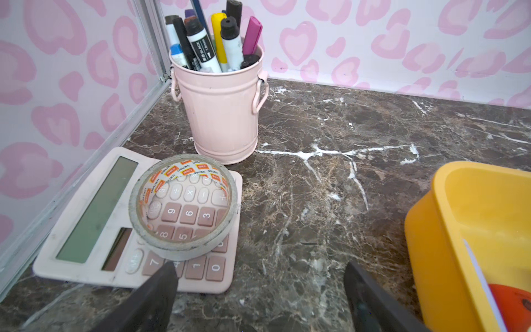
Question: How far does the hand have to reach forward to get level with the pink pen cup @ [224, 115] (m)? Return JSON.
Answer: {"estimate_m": 0.132}

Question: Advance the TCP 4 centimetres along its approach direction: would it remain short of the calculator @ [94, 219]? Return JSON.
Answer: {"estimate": true}

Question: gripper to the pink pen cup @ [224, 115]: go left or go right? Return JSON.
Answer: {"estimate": "left"}

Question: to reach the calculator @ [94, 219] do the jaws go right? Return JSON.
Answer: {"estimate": false}

